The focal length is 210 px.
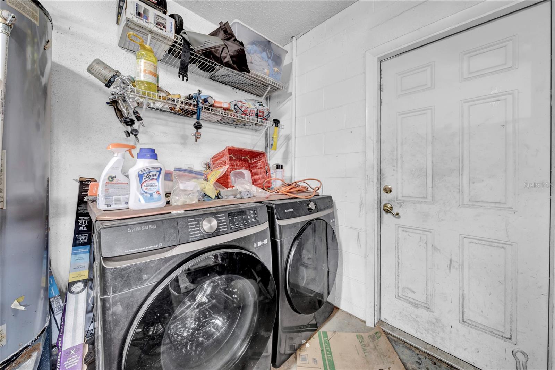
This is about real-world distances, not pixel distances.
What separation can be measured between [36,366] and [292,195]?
1402 mm

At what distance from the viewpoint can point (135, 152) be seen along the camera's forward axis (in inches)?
57.1

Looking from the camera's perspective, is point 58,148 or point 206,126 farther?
point 206,126

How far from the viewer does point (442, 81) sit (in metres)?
1.33

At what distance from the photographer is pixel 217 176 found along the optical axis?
131cm

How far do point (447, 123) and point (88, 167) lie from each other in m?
2.24

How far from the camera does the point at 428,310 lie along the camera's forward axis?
4.58ft

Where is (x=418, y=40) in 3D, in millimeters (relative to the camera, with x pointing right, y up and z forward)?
(910, 932, 1350)

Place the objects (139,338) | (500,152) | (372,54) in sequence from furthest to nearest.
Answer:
(372,54)
(500,152)
(139,338)

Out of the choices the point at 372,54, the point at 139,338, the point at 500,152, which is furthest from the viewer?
the point at 372,54

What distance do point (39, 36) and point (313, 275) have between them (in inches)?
69.7

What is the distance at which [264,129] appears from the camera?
2.05 metres

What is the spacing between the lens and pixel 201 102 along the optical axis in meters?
1.42

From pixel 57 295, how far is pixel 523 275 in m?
2.45

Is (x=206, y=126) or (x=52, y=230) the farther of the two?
(x=206, y=126)

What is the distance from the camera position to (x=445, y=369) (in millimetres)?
1234

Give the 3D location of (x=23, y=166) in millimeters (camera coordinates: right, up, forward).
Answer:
(-1001, 72, 823)

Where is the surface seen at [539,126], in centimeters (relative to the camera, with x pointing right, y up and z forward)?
(132, 29, 105)

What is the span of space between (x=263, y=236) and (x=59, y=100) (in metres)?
1.38

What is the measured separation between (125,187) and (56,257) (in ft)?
2.43

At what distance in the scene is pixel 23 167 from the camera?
2.71ft

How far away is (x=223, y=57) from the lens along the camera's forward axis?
1.38m

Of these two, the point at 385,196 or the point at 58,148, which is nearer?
the point at 58,148
